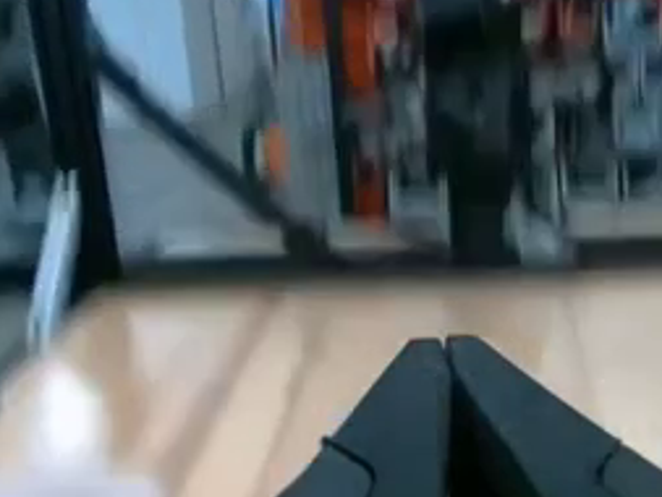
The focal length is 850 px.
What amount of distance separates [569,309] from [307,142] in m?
2.164

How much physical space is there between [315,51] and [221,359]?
2.085 metres

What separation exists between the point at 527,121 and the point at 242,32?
3.883 m

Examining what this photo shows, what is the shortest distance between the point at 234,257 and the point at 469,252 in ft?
0.748

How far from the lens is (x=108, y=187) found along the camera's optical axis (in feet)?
2.602

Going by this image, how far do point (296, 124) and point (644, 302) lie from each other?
218.4 cm

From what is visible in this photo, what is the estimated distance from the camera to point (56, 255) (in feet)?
2.430

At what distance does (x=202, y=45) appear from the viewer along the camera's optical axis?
4.294 m

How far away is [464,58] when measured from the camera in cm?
57.8

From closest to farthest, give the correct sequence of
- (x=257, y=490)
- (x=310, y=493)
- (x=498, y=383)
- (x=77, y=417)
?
1. (x=310, y=493)
2. (x=498, y=383)
3. (x=257, y=490)
4. (x=77, y=417)

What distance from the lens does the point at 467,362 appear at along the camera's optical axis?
94 millimetres

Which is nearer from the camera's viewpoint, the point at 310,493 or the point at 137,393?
the point at 310,493

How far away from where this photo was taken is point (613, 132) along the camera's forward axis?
220.5cm

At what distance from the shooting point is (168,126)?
29.80 inches

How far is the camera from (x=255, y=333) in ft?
2.212

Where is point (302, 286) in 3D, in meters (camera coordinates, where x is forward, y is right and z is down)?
(0.776, -0.026, 0.034)

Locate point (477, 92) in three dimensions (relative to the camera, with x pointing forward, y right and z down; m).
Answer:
(0.561, 0.098, -0.104)

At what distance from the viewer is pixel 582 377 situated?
55.3 centimetres

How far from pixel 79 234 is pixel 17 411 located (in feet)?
0.776

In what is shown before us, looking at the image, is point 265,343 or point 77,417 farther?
point 265,343

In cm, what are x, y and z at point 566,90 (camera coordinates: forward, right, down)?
(58.6, 16.6, -11.1)

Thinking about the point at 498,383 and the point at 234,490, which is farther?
the point at 234,490

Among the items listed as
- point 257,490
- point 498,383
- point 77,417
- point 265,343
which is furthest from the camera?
point 265,343
